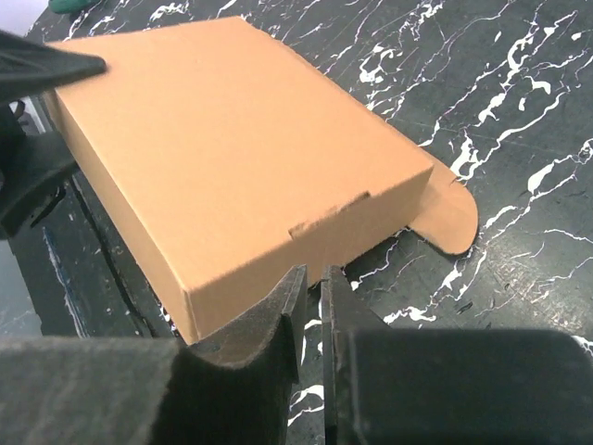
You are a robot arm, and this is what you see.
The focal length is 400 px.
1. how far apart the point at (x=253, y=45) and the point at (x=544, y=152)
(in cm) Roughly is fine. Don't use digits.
Twenty-six centimetres.
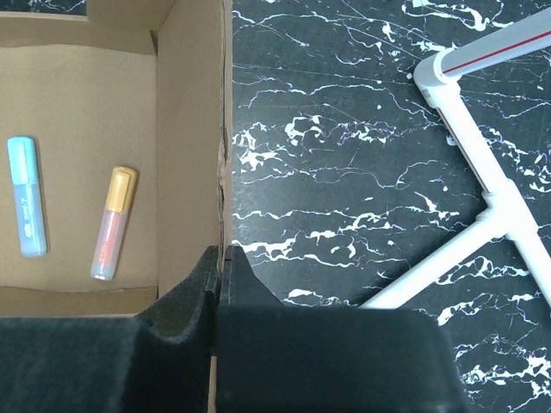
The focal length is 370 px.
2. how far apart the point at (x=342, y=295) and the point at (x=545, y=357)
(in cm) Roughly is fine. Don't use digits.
Thirty centimetres.
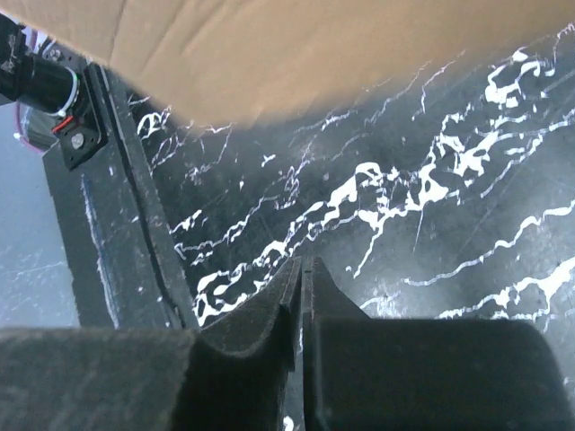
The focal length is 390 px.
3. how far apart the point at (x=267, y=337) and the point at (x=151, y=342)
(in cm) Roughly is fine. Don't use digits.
Four centimetres.
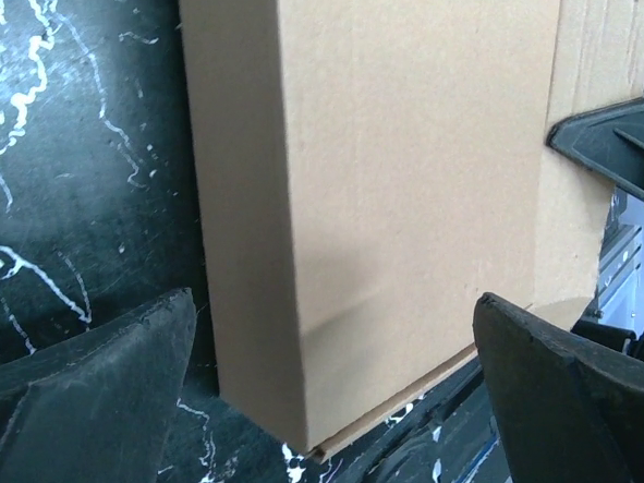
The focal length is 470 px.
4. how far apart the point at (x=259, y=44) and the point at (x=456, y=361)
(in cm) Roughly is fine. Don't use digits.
Sixteen centimetres.
